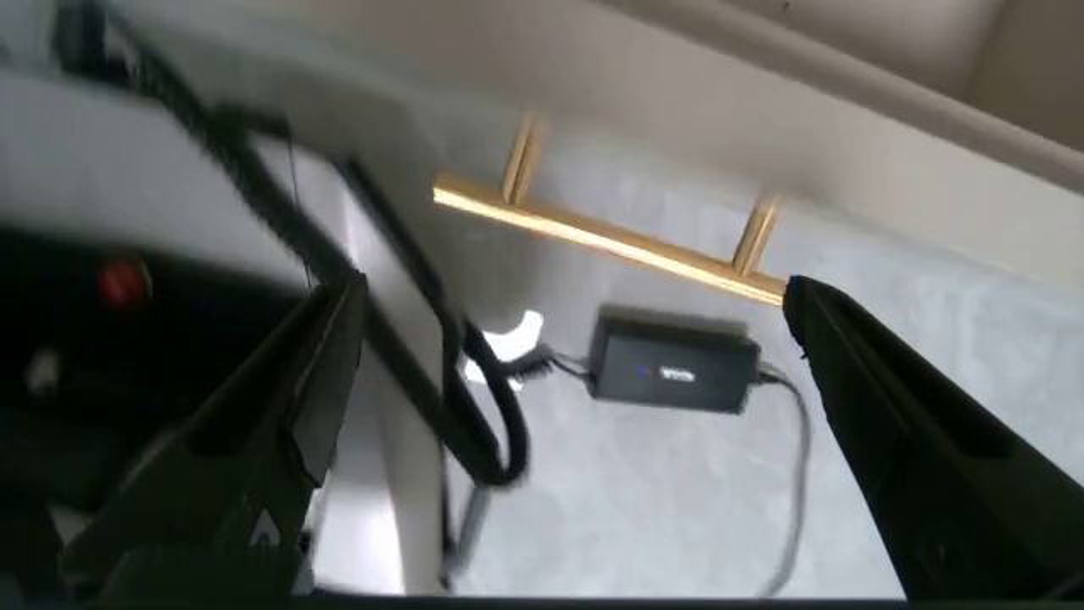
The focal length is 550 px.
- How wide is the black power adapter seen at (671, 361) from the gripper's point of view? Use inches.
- 5 inches
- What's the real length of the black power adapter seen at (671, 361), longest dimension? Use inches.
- 10 inches
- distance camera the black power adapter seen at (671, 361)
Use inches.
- 31 inches
